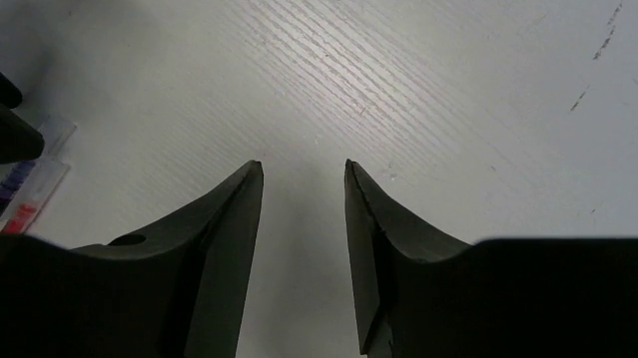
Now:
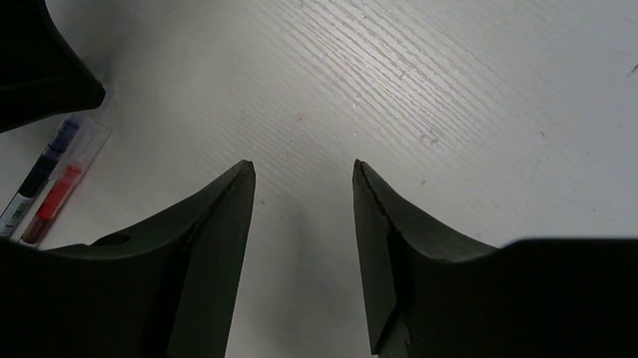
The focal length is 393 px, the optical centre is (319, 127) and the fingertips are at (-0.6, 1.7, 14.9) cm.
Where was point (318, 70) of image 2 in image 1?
[281, 106]
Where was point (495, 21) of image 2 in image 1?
[450, 62]
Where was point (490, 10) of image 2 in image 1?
[445, 51]
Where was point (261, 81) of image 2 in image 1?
[224, 117]
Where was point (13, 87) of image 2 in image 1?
out of view
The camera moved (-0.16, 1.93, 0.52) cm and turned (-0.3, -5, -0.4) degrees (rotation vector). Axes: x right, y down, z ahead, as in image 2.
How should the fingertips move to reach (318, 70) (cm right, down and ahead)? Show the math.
Match in image 1: (281, 106)
Lens distortion: small
Corrected for the turn = (281, 106) rotated by (0.3, 5, 0.4) degrees = (316, 104)
Parallax in y = 104 - 70 = 34 px
Pixels from centre = 104 - 127 = -23 px
Depth = (focal length * move down - pixels from centre * move ahead) / parallax = (393 * 1.93 - (-23) * 0.52) / 34 = (758.49 - (-11.96)) / 34 = 770.45 / 34 = 22.7 cm
Right of the camera = (x - centre x) * depth / focal length = (318 - 319) * 22.7 / 393 = -0.1 cm
Down from the camera = (y - centre y) * depth / focal length = (70 - 127) * 22.7 / 393 = -3.3 cm
From the fingertips = (right, down, depth) - fingertips = (-0.1, -3.3, 22.7) - (-0.6, 1.7, 14.9) = (0.5, -5.0, 7.8) cm
Would the fingertips close on that exact spot? no
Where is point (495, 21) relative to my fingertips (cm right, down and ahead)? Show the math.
Match in image 1: (450, 62)
Lens distortion: small
Corrected for the turn = (450, 62) rotated by (0.3, 5, 0.4) degrees = (490, 59)
Parallax in y = 59 - 21 = 38 px
Pixels from centre = 59 - 127 = -68 px
Depth = (focal length * move down - pixels from centre * move ahead) / parallax = (393 * 1.93 - (-68) * 0.52) / 38 = (758.49 - (-35.36)) / 38 = 793.85 / 38 = 20.9 cm
Right of the camera: about 9.5 cm
Down from the camera: about -5.7 cm
From the fingertips = (right, down, depth) - fingertips = (9.5, -5.7, 20.9) - (-0.6, 1.7, 14.9) = (10.1, -7.4, 6.0) cm
Would the fingertips close on that exact spot? no
